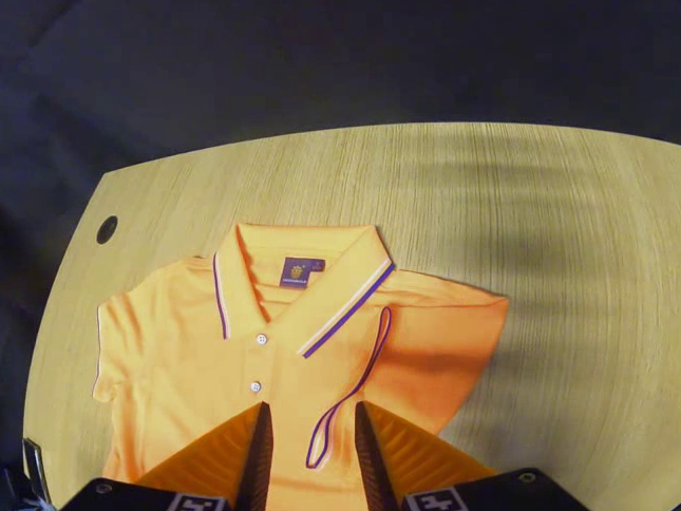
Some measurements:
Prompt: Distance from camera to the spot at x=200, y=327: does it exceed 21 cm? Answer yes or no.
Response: Yes

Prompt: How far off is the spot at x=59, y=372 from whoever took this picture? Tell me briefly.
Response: Maybe 34.3 cm.

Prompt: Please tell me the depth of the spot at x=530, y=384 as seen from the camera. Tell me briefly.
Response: 19.4 cm, roughly.

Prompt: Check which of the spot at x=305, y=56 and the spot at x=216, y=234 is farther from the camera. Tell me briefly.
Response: The spot at x=216, y=234 sits farther back.

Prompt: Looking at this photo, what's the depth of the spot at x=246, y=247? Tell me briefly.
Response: The depth is 32.1 cm.

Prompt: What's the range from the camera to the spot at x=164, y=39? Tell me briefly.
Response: 21.4 cm or so.

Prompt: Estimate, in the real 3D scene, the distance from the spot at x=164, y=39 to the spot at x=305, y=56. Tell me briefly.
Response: Estimated: 13.3 cm.

